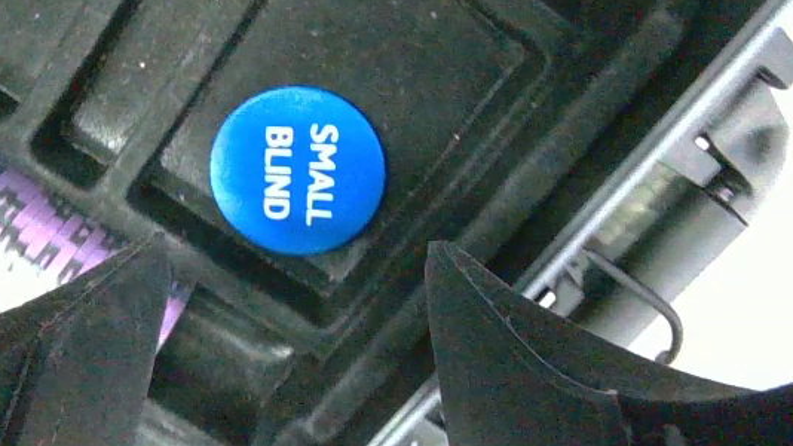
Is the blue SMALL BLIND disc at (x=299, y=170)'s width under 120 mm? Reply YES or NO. YES
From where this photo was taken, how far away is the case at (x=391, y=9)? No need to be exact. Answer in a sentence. It's 171 mm away.
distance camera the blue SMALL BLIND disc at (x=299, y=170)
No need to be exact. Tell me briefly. Approximately 181 mm.
